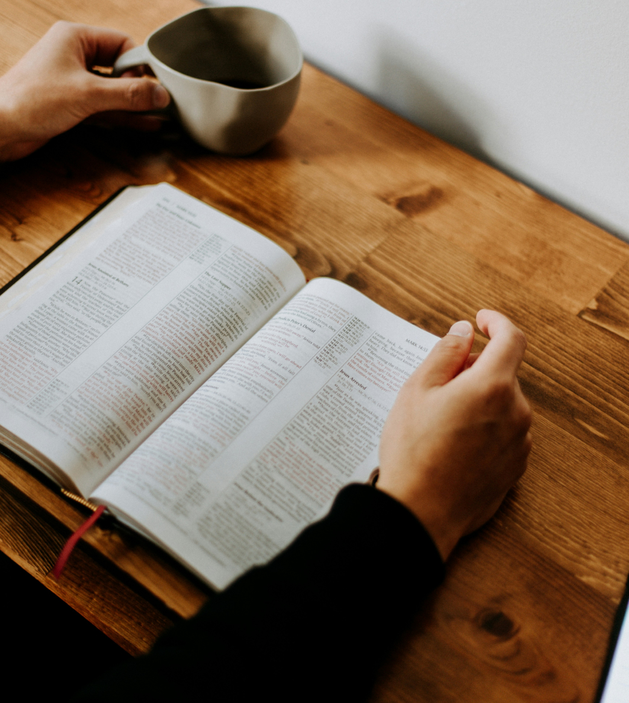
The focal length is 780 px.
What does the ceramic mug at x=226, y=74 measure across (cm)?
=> 10.5
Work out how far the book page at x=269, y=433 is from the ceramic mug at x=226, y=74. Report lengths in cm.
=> 26.8
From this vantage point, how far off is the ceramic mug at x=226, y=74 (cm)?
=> 53.8
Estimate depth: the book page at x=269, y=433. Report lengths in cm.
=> 41.2
